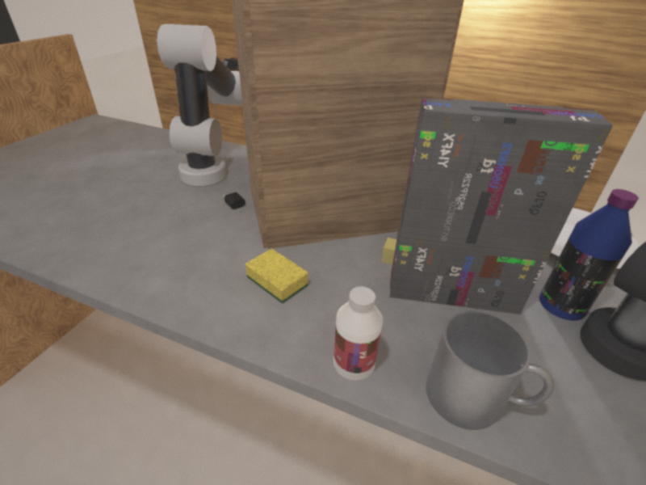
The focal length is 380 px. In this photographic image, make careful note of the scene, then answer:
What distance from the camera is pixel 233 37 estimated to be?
48.36 inches

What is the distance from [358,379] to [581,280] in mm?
348

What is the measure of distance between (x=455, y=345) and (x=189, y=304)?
393 mm

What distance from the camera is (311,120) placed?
1.925 ft

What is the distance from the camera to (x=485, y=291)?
0.579 m

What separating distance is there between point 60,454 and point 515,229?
1258 millimetres

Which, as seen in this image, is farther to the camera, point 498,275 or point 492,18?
point 492,18

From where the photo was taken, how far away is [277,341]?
0.543 m

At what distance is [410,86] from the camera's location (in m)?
0.595

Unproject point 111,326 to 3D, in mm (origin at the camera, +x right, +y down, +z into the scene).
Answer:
(-774, 305, 1402)

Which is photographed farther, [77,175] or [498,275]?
[77,175]

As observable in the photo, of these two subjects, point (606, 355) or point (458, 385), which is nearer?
point (458, 385)

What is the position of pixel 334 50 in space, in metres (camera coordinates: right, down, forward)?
(0.016, -0.267, 0.535)

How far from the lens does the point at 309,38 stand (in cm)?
51.8

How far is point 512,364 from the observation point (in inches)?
17.64

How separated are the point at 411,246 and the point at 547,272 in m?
0.301

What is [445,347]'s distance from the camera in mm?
420

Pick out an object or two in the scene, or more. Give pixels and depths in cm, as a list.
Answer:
- sponge (277,275): 60.8 cm
- box (489,199): 49.0 cm
- bottle (357,335): 44.5 cm
